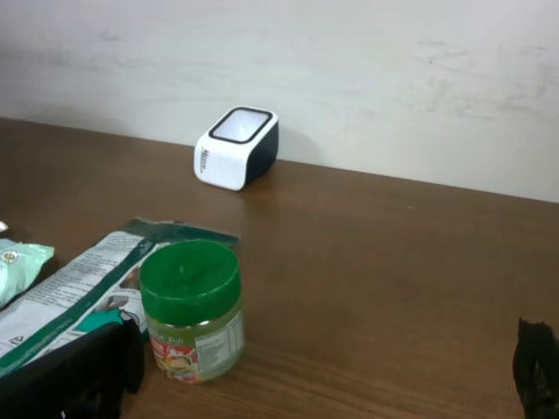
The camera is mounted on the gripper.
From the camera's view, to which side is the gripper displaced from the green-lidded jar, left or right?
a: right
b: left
a

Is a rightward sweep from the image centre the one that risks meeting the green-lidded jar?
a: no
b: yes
a

